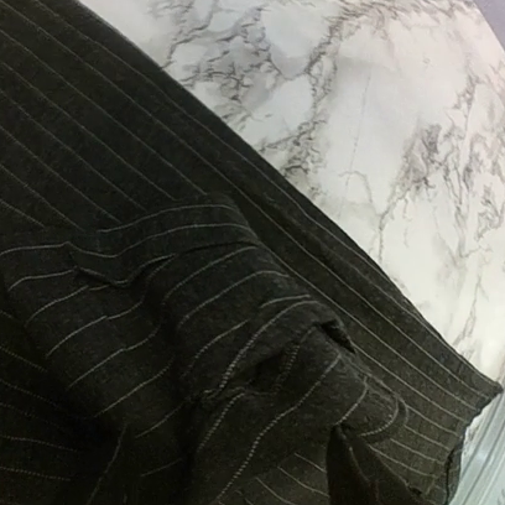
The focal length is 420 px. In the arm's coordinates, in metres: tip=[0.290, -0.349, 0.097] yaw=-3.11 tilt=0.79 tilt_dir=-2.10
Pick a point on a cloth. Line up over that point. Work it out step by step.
Cloth: pixel (82, 291)
Where the gripper would land: (182, 421)
Offset right in the image ≈ -0.028 m
Offset up in the image ≈ 0.043 m
Image right, in the arm's axes = (cos(yaw), sin(yaw)) = (cos(-3.11), sin(-3.11)) = (-1.000, -0.032)
Image up, in the arm's axes = (-sin(yaw), cos(yaw)) = (0.032, -1.000)
Move = offset right * image right + offset up * image up = -0.028 * (-1.000, -0.032) + 0.043 * (0.032, -1.000) = (0.029, -0.042) m
Target = tip + move = (0.290, -0.349) + (0.029, -0.042) = (0.319, -0.391) m
Length of the move = sqrt(0.029^2 + (-0.042)^2) = 0.051 m
Lined up already (within 0.02 m)? 0.051 >= 0.02, so no
